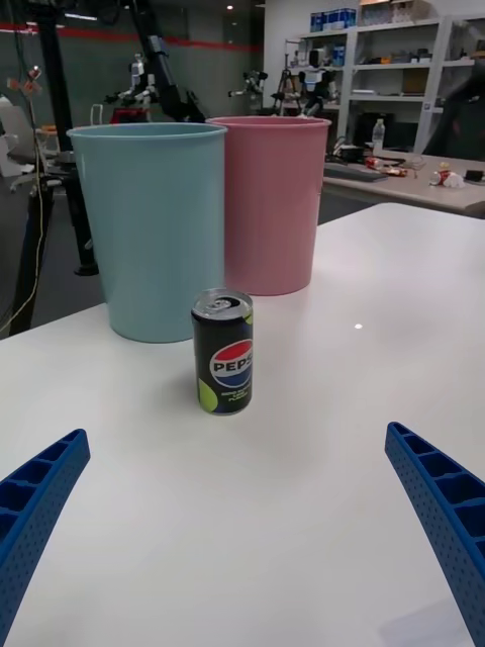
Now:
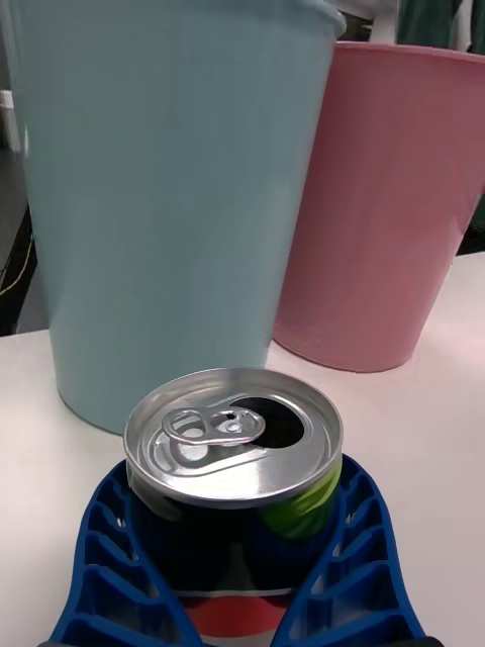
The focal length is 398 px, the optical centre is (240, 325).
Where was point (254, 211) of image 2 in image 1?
[205, 216]
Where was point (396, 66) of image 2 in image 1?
[258, 131]
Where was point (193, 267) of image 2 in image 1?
[183, 245]
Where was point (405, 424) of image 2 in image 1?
[307, 312]
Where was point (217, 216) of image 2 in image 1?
[190, 221]
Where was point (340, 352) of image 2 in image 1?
[267, 284]
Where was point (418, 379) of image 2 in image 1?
[316, 292]
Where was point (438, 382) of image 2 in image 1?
[327, 291]
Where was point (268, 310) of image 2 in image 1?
[221, 263]
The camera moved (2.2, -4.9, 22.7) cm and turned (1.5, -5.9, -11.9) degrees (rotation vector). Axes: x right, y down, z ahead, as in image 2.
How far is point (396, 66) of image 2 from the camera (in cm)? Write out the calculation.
In image 1: (258, 131)
Lens distortion: small
Without the rotation = (258, 131) rotated by (-1.5, 5.9, 11.9) degrees = (338, 153)
Disparity in y = 153 - 66 = 87 px
Pixels from centre = 153 - 325 = -172 px
Depth = (focal length * move down - pixels from centre * move ahead) / disparity = (398 * (-4.9) - (-172) * 22.7) / 87 = (-1950.2 - (-3904.4)) / 87 = 1954.2 / 87 = 22.5 cm
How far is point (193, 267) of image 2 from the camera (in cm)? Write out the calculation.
In image 1: (183, 245)
Lens distortion: small
Without the rotation = (183, 245) rotated by (-1.5, 5.9, 11.9) degrees = (241, 251)
Disparity in x = 241 - 193 = 48 px
Pixels from centre = 241 - 240 = 1 px
Depth = (focal length * move right - pixels from centre * move ahead) / disparity = (398 * 2.2 - 1 * 22.7) / 48 = (875.6 - 22.7) / 48 = 852.9 / 48 = 17.8 cm
